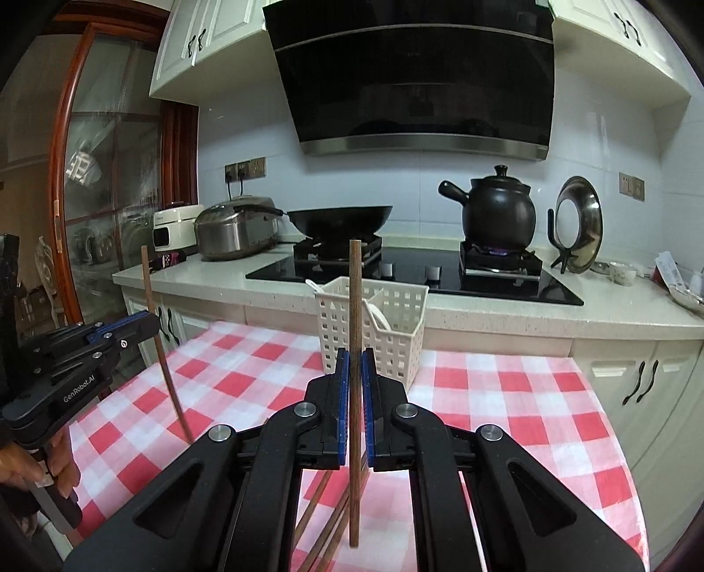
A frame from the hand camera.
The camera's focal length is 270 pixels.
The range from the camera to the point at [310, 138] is 34.8 in.
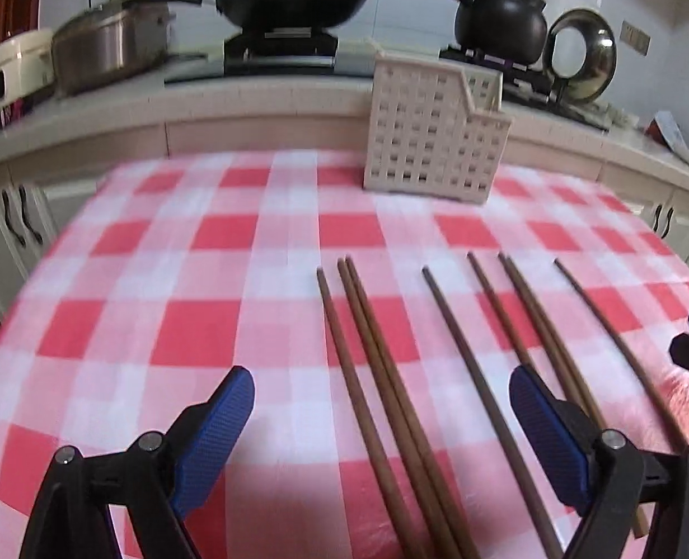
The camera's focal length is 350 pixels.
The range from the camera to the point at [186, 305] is 8.9 in.
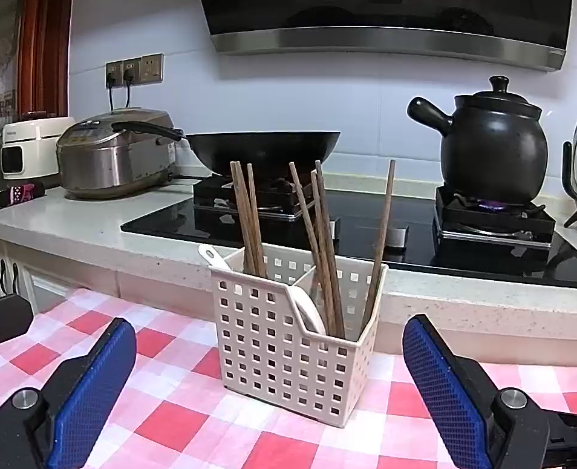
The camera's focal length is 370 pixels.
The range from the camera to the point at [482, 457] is 2.6 in.
